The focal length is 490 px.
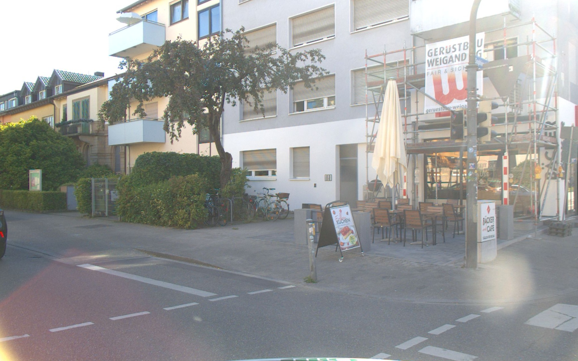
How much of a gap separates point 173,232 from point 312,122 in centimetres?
866

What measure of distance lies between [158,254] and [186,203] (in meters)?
4.37

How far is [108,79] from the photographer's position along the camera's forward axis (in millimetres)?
37918

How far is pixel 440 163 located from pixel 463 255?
842 centimetres

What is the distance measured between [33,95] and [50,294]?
44605 mm

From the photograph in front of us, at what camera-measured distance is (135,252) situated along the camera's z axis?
1161 centimetres

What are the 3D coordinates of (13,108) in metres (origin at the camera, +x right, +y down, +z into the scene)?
(-28.96, -6.81, 50.34)

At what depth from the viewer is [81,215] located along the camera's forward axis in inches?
859

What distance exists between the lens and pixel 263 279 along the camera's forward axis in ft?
27.8

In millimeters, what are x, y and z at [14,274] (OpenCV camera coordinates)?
(-5083, 1690, 8849)

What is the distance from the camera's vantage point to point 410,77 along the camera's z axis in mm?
18030

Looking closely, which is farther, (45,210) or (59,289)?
(45,210)

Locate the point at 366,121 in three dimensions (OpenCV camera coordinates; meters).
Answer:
(2.89, -2.14, 19.27)

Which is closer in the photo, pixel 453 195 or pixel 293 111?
pixel 453 195

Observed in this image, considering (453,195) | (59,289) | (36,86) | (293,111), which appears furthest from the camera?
(36,86)

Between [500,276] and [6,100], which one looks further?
[6,100]

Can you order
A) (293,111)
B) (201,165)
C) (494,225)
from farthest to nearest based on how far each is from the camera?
(293,111)
(201,165)
(494,225)

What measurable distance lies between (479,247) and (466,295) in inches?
79.9

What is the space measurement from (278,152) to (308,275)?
554 inches

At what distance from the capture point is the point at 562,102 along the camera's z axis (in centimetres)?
1467

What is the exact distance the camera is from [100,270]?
30.7 feet

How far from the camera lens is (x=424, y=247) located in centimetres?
1116

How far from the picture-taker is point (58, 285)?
7859mm
